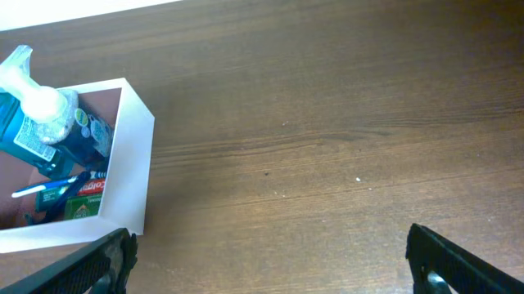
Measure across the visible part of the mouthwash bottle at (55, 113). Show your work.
Physical size ≈ 6.8 cm
Edges: (36, 134), (76, 93)
Apparent size = √((76 − 36)² + (134 − 93)²) = 57 px
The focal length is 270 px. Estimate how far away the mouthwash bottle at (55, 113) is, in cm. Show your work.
Distance from the camera = focal length × physical size ÷ apparent size = 270 × 6.8 ÷ 57 = 32.2 cm
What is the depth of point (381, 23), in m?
0.499
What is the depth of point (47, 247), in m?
0.347
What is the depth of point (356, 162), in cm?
36.5
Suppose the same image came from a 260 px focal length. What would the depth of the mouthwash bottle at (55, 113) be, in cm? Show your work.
Distance from the camera = focal length × physical size ÷ apparent size = 260 × 6.8 ÷ 57 = 31.0 cm
